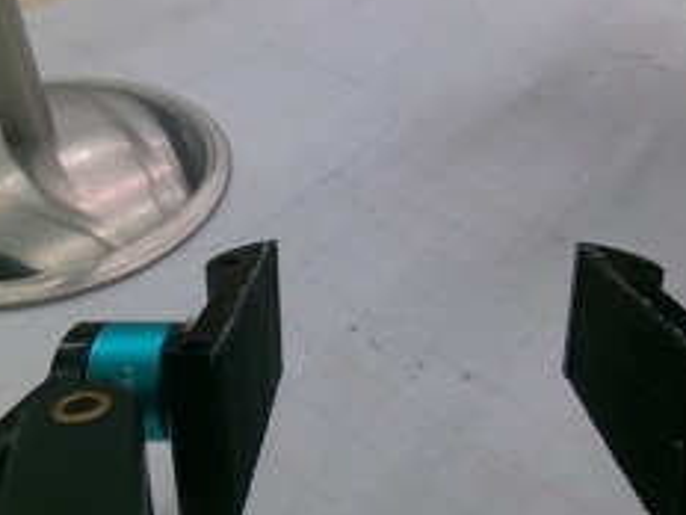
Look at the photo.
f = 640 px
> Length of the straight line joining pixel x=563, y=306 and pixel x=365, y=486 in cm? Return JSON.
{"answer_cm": 9.8}
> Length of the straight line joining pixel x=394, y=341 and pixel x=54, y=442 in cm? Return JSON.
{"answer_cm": 15.3}
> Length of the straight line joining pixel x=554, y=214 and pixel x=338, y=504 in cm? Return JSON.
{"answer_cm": 15.1}
